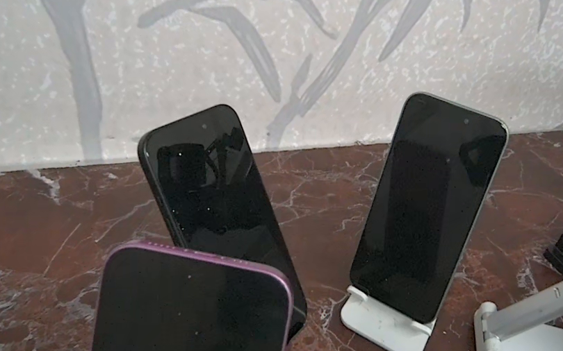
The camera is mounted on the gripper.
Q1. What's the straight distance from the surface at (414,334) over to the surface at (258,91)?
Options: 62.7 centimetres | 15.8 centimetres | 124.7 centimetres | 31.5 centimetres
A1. 31.5 centimetres

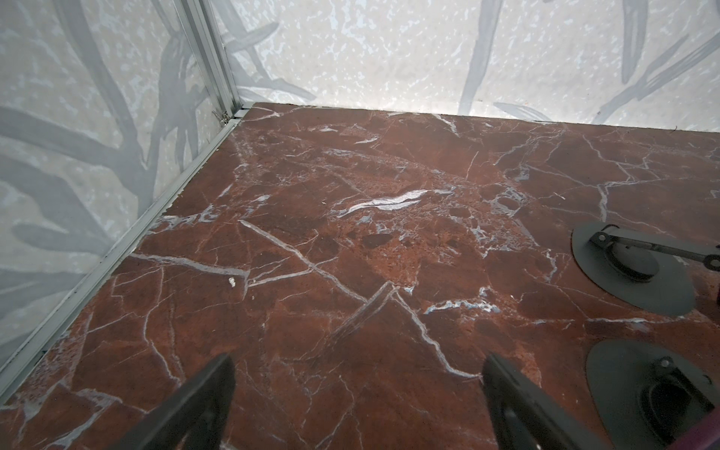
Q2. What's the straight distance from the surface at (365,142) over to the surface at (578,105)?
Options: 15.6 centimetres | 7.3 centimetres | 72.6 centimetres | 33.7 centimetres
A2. 33.7 centimetres

